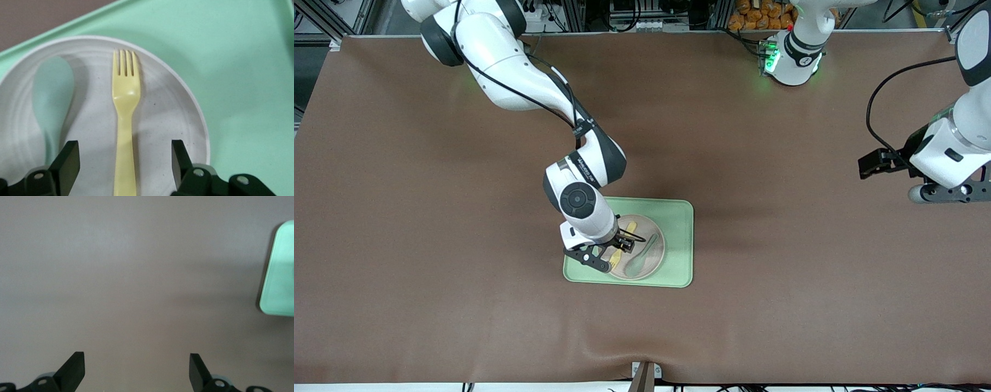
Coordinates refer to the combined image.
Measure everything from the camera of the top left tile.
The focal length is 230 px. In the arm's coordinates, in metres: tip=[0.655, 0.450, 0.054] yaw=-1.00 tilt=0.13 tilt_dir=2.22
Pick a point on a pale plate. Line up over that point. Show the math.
Pale plate: pixel (177, 107)
Where the gripper would land: (134, 124)
Error right in the picture ≈ 0.039 m
Error up in the picture ≈ 0.018 m
Picture right, in the arm's axes = (cos(yaw), sin(yaw)) = (cos(-1.00), sin(-1.00)) = (0.540, -0.841)
Picture up, in the arm's axes = (-sin(yaw), cos(yaw)) = (0.841, 0.540)
Move = error right · picture right + error up · picture up = 0.039 · (0.540, -0.841) + 0.018 · (0.841, 0.540) = (0.036, -0.023) m
New position = tip + move = (0.655, 0.450) + (0.036, -0.023) = (0.691, 0.427) m
Distance to move = √(0.036² + (-0.023)²) = 0.043 m
Lined up before the move (within 0.02 m)? 0.043 ≥ 0.02, so no
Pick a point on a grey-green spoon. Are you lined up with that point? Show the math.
Grey-green spoon: pixel (53, 94)
Where the gripper would land: (134, 124)
Error right in the picture ≈ -0.066 m
Error up in the picture ≈ 0.033 m
Picture right, in the arm's axes = (cos(yaw), sin(yaw)) = (cos(-1.00), sin(-1.00)) = (0.540, -0.841)
Picture up, in the arm's axes = (-sin(yaw), cos(yaw)) = (0.841, 0.540)
Move = error right · picture right + error up · picture up = -0.066 · (0.540, -0.841) + 0.033 · (0.841, 0.540) = (-0.008, 0.073) m
New position = tip + move = (0.655, 0.450) + (-0.008, 0.073) = (0.647, 0.523) m
Distance to move = √((-0.008)² + 0.073²) = 0.073 m
Lined up (within 0.02 m)? 0.073 ≥ 0.02, so no
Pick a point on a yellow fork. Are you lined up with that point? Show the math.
Yellow fork: pixel (126, 112)
Where the gripper would land: (134, 124)
Error right in the picture ≈ -0.007 m
Error up in the picture ≈ 0.013 m
Picture right, in the arm's axes = (cos(yaw), sin(yaw)) = (cos(-1.00), sin(-1.00)) = (0.540, -0.841)
Picture up, in the arm's axes = (-sin(yaw), cos(yaw)) = (0.841, 0.540)
Move = error right · picture right + error up · picture up = -0.007 · (0.540, -0.841) + 0.013 · (0.841, 0.540) = (0.007, 0.013) m
New position = tip + move = (0.655, 0.450) + (0.007, 0.013) = (0.662, 0.463) m
Distance to move = √(0.007² + 0.013²) = 0.015 m
Lined up (within 0.02 m)? 0.015 < 0.02, so yes
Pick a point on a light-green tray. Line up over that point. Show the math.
Light-green tray: pixel (234, 35)
Where the gripper would land: (134, 124)
Error right in the picture ≈ 0.087 m
Error up in the picture ≈ 0.080 m
Picture right, in the arm's axes = (cos(yaw), sin(yaw)) = (cos(-1.00), sin(-1.00)) = (0.540, -0.841)
Picture up, in the arm's axes = (-sin(yaw), cos(yaw)) = (0.841, 0.540)
Move = error right · picture right + error up · picture up = 0.087 · (0.540, -0.841) + 0.080 · (0.841, 0.540) = (0.114, -0.030) m
New position = tip + move = (0.655, 0.450) + (0.114, -0.030) = (0.769, 0.420) m
Distance to move = √(0.114² + (-0.030)²) = 0.118 m
Lined up before the move (within 0.02 m)? 0.118 ≥ 0.02, so no
